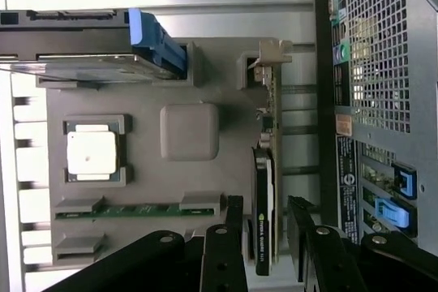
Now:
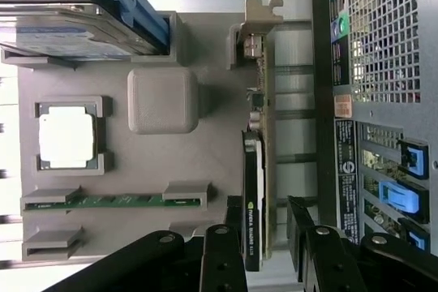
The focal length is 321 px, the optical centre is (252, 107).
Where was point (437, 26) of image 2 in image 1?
[423, 71]
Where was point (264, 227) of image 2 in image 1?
[273, 236]
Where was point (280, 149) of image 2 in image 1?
[286, 161]
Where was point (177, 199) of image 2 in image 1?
[192, 209]
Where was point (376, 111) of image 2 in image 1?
[373, 134]
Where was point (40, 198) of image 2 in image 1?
[69, 208]
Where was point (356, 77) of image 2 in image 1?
[356, 100]
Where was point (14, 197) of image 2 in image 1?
[42, 206]
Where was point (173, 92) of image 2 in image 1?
[199, 126]
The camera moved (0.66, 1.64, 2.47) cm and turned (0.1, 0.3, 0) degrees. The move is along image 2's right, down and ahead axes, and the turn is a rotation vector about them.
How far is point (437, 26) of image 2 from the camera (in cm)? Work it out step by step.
Match in image 1: (423, 71)
Lens distortion: small
With the camera's turn undone = (423, 71) rotated by (-0.1, -0.3, 0) degrees = (421, 72)
Shift in y = 72 − 26 = 46 px
Pixels from centre = 72 − 107 = -35 px
Depth = (focal length × move down − pixels from centre × move ahead) ÷ shift = (321 × 1.64 − (-35) × 2.47) ÷ 46 = (526.44 − (-86.45)) ÷ 46 = 612.89 ÷ 46 = 13.3 cm
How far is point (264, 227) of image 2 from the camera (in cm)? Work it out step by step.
Match in image 1: (273, 236)
Lens distortion: small
With the camera's turn undone = (273, 236) rotated by (-0.1, -0.3, 0) degrees = (271, 237)
Shift in y = 237 − 227 = 10 px
Pixels from centre = 237 − 107 = 130 px
Depth = (focal length × move down − pixels from centre × move ahead) ÷ shift = (321 × 1.64 − 130 × 2.47) ÷ 10 = (526.44 − 321.1) ÷ 10 = 205.34 ÷ 10 = 20.5 cm
